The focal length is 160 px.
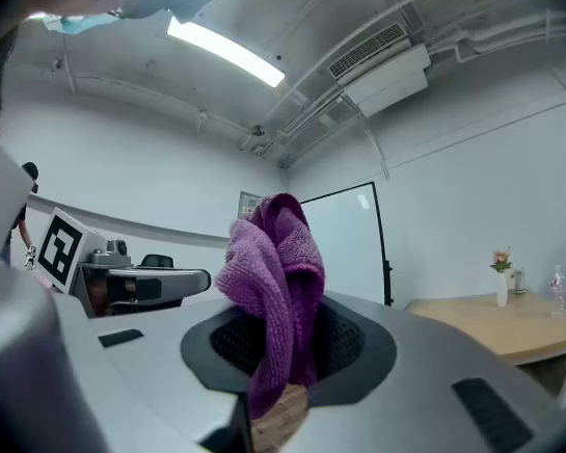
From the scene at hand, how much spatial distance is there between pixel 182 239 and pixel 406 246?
8.383 feet

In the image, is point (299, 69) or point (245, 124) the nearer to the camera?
point (299, 69)

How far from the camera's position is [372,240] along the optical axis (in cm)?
97.7

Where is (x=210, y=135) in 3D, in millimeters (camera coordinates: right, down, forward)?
(-1203, -1454, 2200)

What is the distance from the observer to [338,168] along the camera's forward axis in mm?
2088

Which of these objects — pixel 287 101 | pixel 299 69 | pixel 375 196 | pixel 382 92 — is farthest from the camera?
pixel 287 101

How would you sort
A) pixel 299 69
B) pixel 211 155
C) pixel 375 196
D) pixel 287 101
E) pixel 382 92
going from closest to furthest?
1. pixel 375 196
2. pixel 382 92
3. pixel 299 69
4. pixel 287 101
5. pixel 211 155

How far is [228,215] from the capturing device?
225.0 cm

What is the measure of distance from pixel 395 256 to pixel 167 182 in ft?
9.196

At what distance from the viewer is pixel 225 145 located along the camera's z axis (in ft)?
7.732

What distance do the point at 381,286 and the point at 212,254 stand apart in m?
1.996

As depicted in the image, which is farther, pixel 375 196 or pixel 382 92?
pixel 382 92

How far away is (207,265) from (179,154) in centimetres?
159.6

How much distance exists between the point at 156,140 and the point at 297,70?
212.8cm

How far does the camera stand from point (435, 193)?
1.091 metres

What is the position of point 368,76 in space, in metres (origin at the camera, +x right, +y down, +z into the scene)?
(0.846, -1.502, 1.045)

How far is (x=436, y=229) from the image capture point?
1073 millimetres

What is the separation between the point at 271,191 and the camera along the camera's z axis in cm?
279.5

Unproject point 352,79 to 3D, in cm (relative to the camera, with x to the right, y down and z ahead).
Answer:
(72.3, -154.5, 116.1)

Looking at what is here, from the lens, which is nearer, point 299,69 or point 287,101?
point 299,69

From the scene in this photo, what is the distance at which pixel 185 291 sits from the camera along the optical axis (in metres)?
0.146

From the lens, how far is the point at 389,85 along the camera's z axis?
106.9 cm

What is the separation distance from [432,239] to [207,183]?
108.62 inches
